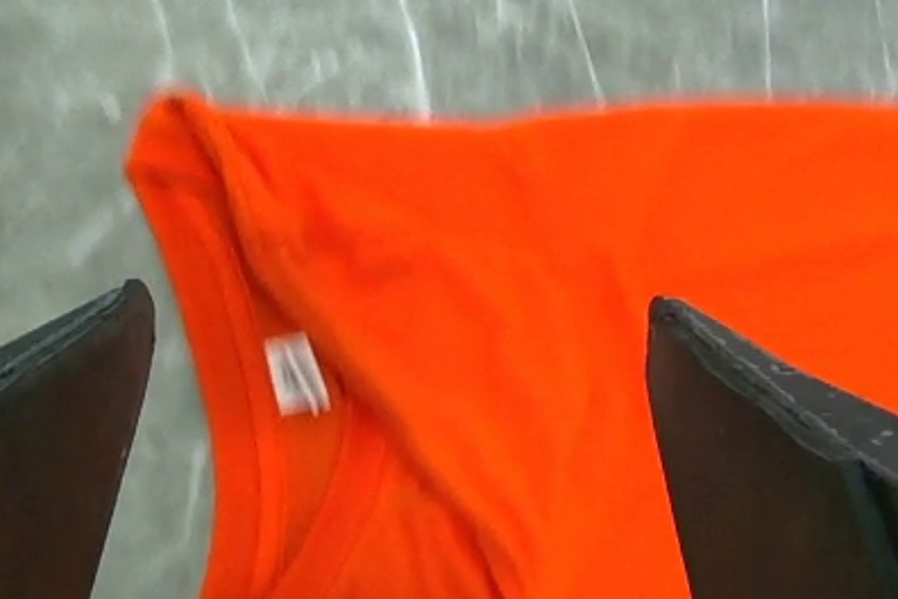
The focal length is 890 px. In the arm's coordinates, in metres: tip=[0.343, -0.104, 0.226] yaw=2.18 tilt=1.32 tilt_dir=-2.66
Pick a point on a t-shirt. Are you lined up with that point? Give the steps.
T-shirt: pixel (447, 559)
Spot straight below the gripper: (149, 458)
Gap right in the image ~ 0.118 m
Gap up in the image ~ -0.031 m
Image right, in the arm's axes = (cos(yaw), sin(yaw)) = (cos(2.18), sin(2.18)) = (-0.572, 0.820)
Image up, in the arm's axes = (-sin(yaw), cos(yaw)) = (-0.820, -0.572)
Move = gap right * image right + gap up * image up = 0.118 * (-0.572, 0.820) + (-0.031) * (-0.820, -0.572) = (-0.042, 0.114) m
Goal = tip + move = (0.343, -0.104) + (-0.042, 0.114) = (0.301, 0.010) m
Length of the move = sqrt((-0.042)**2 + 0.114**2) = 0.121 m
Lined up (within 0.02 m)? 0.121 >= 0.02, so no
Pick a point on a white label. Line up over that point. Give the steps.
White label: pixel (302, 393)
Spot straight below the gripper: (149, 458)
Gap right in the image ~ 0.054 m
Gap up in the image ~ 0.028 m
Image right, in the arm's axes = (cos(yaw), sin(yaw)) = (cos(2.18), sin(2.18)) = (-0.572, 0.820)
Image up, in the arm's axes = (-sin(yaw), cos(yaw)) = (-0.820, -0.572)
Move = gap right * image right + gap up * image up = 0.054 * (-0.572, 0.820) + 0.028 * (-0.820, -0.572) = (-0.054, 0.028) m
Goal = tip + move = (0.343, -0.104) + (-0.054, 0.028) = (0.289, -0.076) m
Length of the move = sqrt((-0.054)**2 + 0.028**2) = 0.061 m
Lined up before moving (within 0.02 m)? 0.061 >= 0.02, so no
